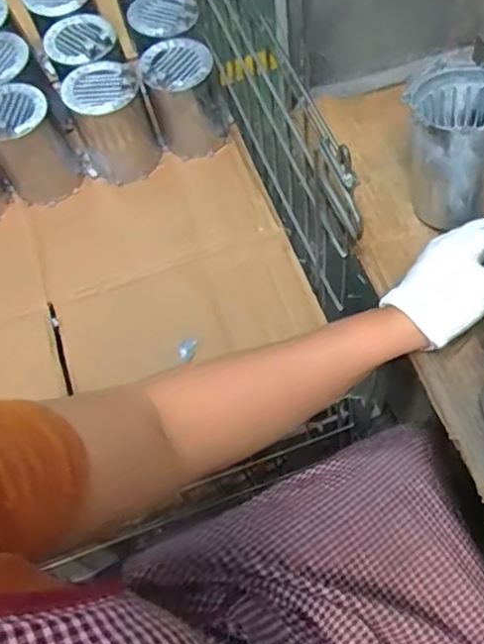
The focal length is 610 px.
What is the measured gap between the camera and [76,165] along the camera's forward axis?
0.80 metres

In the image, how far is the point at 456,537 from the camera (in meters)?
0.62

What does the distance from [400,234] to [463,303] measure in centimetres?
12.7

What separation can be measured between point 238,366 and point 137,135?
46.0cm

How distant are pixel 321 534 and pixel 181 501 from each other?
1.550 feet

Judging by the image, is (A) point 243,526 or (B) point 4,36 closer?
(A) point 243,526

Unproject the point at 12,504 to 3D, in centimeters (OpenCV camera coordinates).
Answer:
(-10.6, 8.7, 30.8)

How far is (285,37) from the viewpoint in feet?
1.95

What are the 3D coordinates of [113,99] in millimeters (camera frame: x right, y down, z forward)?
(-142, -256, 744)

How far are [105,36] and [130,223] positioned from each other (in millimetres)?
226

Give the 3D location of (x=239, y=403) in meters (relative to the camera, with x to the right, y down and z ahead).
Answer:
(0.000, 0.060, 0.445)

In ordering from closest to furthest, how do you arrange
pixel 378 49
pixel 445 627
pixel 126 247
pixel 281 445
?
1. pixel 445 627
2. pixel 378 49
3. pixel 126 247
4. pixel 281 445

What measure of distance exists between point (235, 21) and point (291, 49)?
4.20 inches

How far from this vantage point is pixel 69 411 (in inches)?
15.43

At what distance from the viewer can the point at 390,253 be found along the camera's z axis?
537mm

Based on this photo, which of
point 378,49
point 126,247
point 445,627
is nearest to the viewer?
point 445,627

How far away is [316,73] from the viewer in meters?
0.66

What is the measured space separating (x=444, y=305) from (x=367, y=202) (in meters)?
0.16

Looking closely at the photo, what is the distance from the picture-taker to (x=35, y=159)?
0.77 m

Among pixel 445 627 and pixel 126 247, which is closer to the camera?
pixel 445 627

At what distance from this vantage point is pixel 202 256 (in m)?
0.75

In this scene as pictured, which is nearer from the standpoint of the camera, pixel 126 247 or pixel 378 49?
pixel 378 49

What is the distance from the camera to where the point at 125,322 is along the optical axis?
2.398ft
